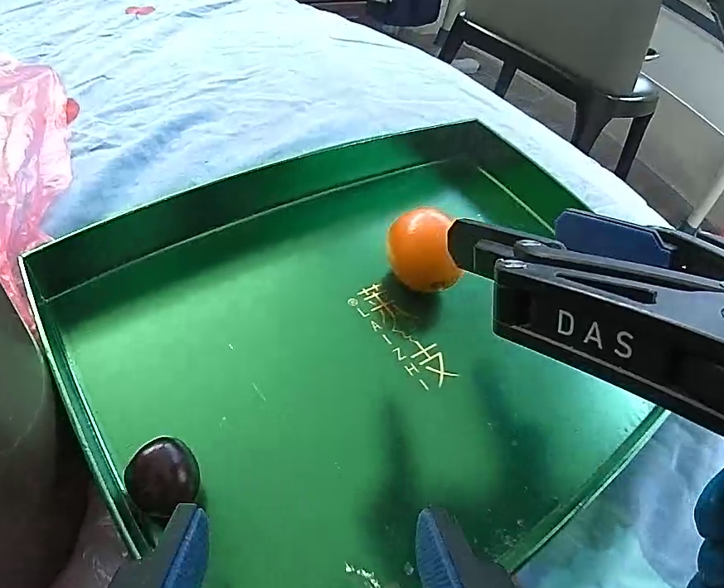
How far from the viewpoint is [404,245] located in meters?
0.242

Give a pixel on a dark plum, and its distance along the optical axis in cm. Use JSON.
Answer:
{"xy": [162, 473], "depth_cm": 15.2}

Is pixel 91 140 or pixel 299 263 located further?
pixel 91 140

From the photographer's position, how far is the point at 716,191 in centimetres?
118.8

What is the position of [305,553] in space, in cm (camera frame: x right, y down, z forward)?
(-1.9, 9.3, 16.5)

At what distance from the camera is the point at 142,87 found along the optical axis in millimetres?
366

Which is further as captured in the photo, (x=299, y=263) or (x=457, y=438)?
(x=299, y=263)

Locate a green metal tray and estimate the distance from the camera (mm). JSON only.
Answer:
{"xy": [223, 223], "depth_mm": 264}

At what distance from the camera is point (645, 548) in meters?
0.186

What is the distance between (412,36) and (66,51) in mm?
1720

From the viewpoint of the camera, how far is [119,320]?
0.709ft

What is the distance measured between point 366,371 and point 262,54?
353 mm

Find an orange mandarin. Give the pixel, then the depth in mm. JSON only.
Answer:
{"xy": [420, 248], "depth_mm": 238}

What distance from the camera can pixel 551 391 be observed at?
0.768 ft

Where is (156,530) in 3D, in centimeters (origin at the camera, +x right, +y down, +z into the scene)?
(-7.2, 8.1, 15.3)

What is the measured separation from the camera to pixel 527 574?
0.174 m

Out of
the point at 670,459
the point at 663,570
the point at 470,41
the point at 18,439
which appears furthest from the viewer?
the point at 470,41

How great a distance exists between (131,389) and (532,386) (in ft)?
0.603

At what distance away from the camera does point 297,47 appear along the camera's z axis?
46.3cm

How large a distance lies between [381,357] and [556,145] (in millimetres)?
289
